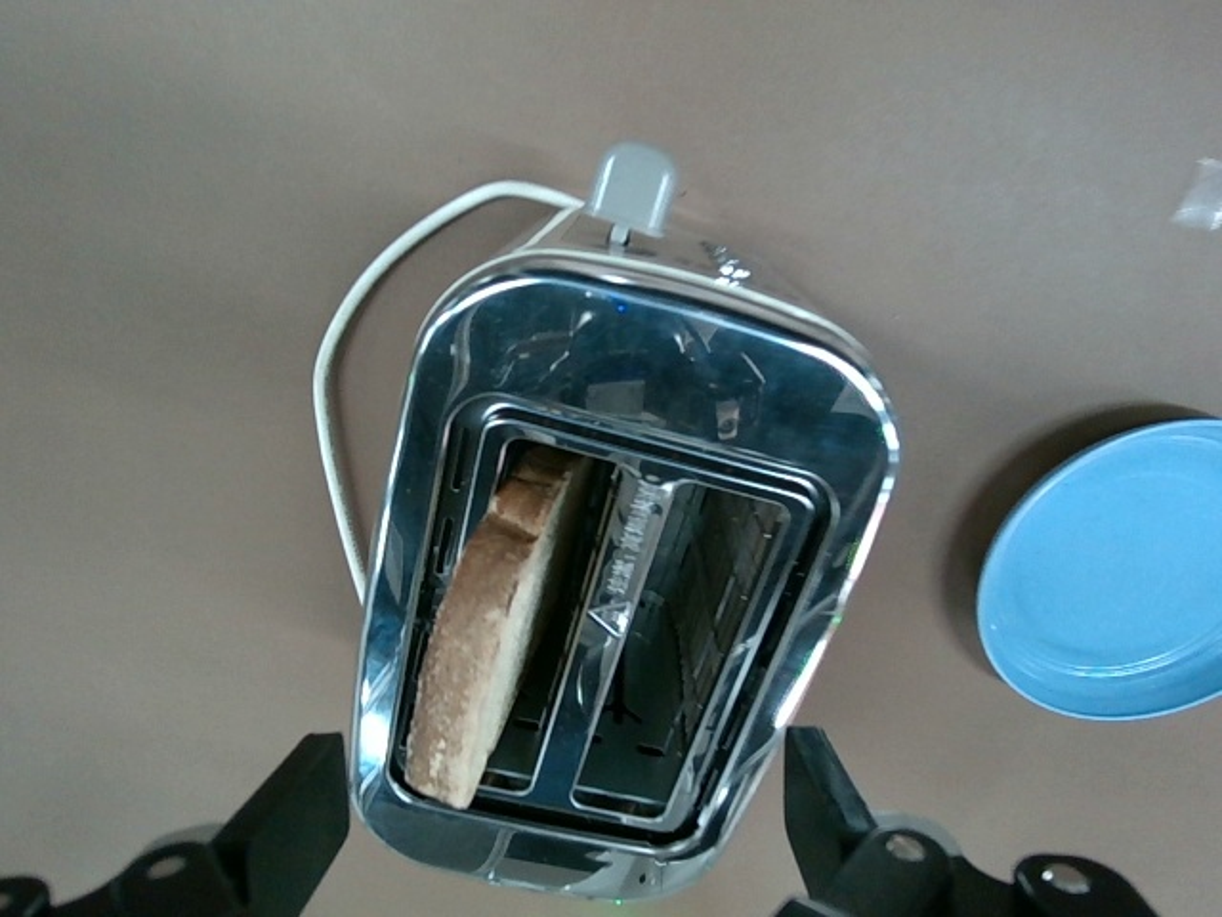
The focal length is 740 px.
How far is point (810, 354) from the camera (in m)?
0.21
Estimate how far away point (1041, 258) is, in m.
0.37
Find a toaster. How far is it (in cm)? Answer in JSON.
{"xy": [621, 342], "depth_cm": 20.5}
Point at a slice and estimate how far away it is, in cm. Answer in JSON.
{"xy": [482, 640], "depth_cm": 19.7}
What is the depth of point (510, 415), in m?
0.21
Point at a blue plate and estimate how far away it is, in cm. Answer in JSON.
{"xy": [1100, 583], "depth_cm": 44.0}
